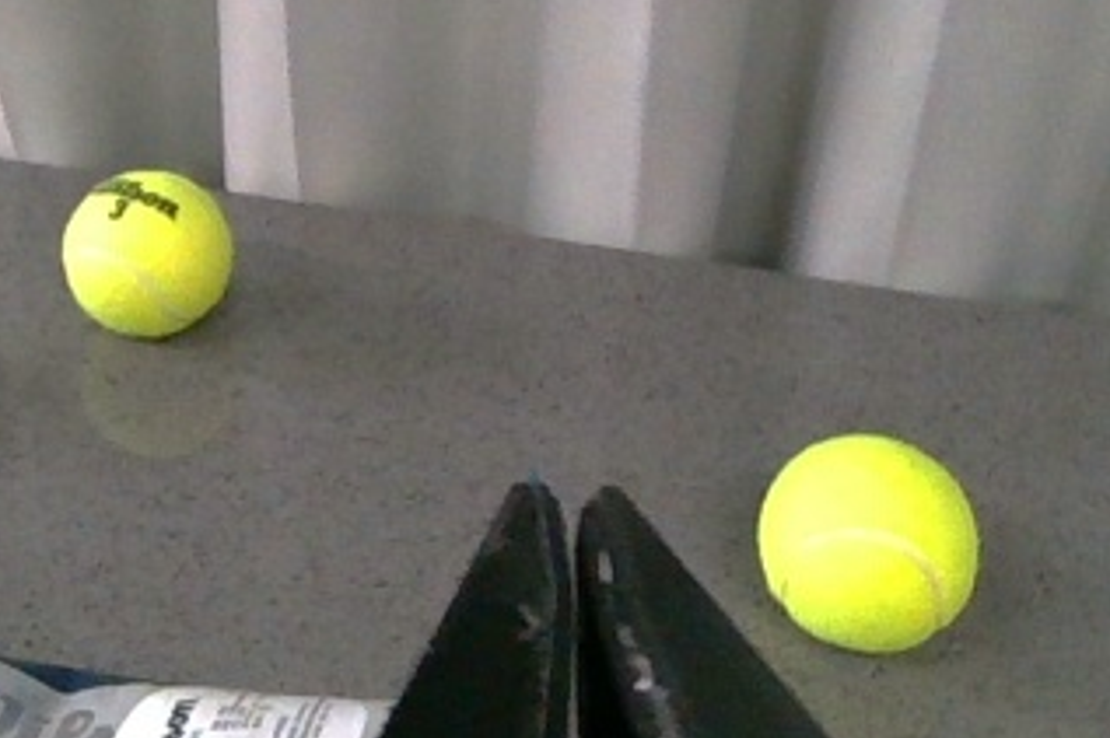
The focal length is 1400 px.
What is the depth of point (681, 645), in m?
0.080
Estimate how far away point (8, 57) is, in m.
0.685
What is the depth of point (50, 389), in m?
0.564
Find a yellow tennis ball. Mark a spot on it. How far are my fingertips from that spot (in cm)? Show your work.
Where the fingertips would meet: at (528, 522), depth ≈ 10.0 cm
Yellow tennis ball: at (148, 246), depth ≈ 55.7 cm
Forward = object depth − fingertip depth = 55.7 − 10.0 = 45.7 cm
Right of the fingertips ≈ -11.6 cm
Down from the fingertips ≈ -0.8 cm
Distance = √(forward² + right² + down²) = √(45.7² + (-11.6)² + (-0.8)²) = 47.2 cm
